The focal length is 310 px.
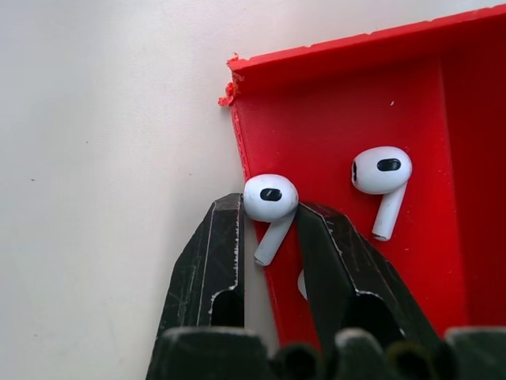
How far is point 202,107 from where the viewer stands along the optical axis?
0.108m

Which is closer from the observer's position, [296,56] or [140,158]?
[296,56]

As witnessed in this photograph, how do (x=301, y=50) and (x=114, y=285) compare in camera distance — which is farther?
(x=114, y=285)

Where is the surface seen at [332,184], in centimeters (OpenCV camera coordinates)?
(2.9, -0.2, 10.7)

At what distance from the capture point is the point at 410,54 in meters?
0.092

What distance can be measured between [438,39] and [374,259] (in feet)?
0.193

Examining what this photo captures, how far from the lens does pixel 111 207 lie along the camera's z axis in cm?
11.0

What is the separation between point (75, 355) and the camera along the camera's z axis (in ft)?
0.375

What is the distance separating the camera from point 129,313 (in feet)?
0.372

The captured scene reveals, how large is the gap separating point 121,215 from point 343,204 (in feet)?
0.256

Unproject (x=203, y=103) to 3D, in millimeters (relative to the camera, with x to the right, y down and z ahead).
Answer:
(-16, -30, 107)

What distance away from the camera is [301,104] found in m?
0.105

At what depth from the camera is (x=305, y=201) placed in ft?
0.354

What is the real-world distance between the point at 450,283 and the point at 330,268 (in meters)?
0.072

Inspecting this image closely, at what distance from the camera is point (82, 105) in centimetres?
10.7

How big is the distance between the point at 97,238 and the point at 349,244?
0.087 meters

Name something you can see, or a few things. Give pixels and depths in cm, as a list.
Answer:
- red tray (339, 104): 10.5 cm
- earbud (269, 206): 9.0 cm
